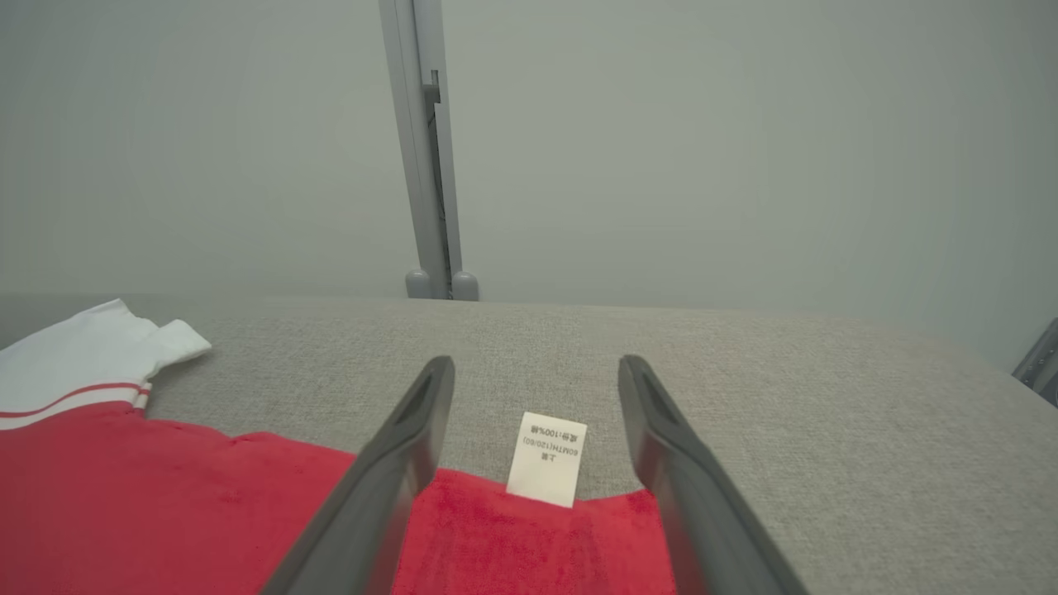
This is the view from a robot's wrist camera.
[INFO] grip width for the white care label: 2.4 centimetres
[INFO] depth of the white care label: 15.2 centimetres
